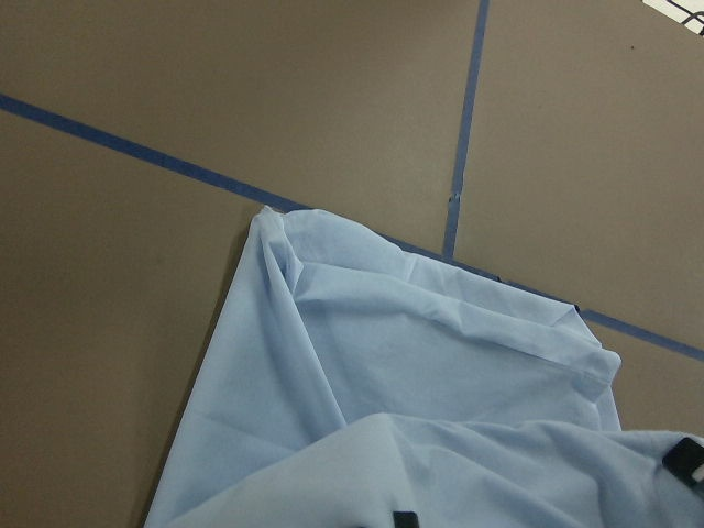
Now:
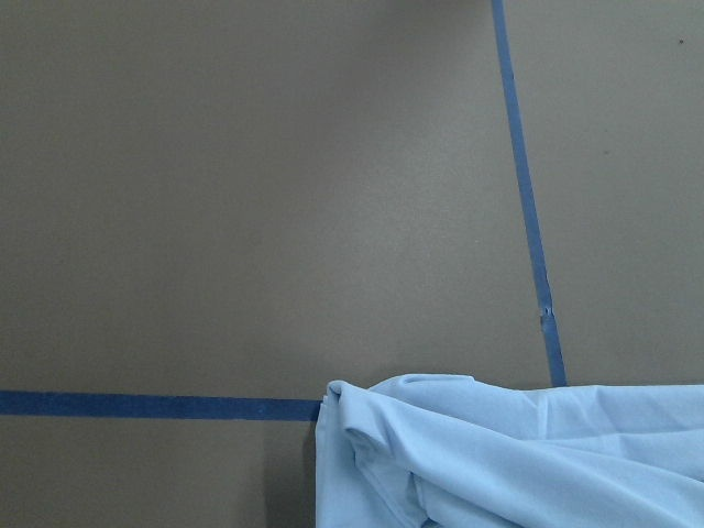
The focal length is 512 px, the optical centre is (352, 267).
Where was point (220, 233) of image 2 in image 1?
[238, 73]
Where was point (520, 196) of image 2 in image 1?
[461, 116]
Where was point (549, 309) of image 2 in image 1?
[458, 194]
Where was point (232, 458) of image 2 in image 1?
[212, 208]
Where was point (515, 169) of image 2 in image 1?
[463, 98]
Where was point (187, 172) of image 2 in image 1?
[226, 28]
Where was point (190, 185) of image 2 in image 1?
[226, 37]
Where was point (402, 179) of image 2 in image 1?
[376, 78]
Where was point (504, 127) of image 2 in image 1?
[465, 67]
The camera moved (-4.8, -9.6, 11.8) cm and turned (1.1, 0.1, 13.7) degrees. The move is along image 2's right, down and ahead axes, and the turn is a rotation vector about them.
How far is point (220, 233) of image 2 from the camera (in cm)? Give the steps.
Same point in image 1: (238, 73)
Lens distortion: small
Without the rotation = (238, 73) rotated by (-1.1, -0.1, -13.7) degrees = (197, 116)
Parallax in y = 116 − 233 = -117 px
Pixels from centre = 116 − 267 = -151 px
Depth = (focal length × move down − pixels from centre × move ahead) ÷ parallax = (512 × (-9.6) − (-151) × 11.8) ÷ (-117) = (-4915.2 − (-1781.8)) ÷ (-117) = -3133.4 ÷ (-117) = 26.8 cm
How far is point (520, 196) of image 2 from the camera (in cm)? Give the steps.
Same point in image 1: (461, 116)
Lens distortion: small
Without the rotation = (461, 116) rotated by (-1.1, -0.1, -13.7) degrees = (422, 105)
Parallax in x = 422 − 520 = -98 px
Pixels from centre = 422 − 352 = 70 px
Depth = (focal length × move right − pixels from centre × move ahead) ÷ parallax = (512 × (-4.8) − 70 × 11.8) ÷ (-98) = (-2457.6 − 826) ÷ (-98) = -3283.6 ÷ (-98) = 33.5 cm
